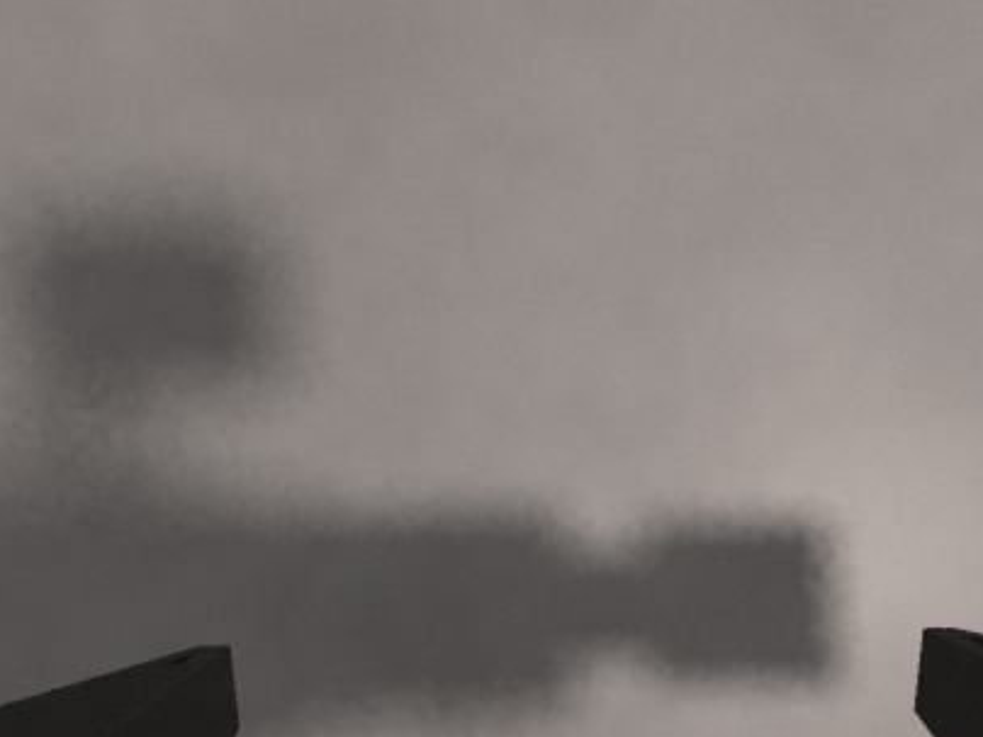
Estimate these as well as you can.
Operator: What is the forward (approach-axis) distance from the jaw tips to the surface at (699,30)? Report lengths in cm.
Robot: 7
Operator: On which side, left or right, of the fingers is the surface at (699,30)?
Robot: right
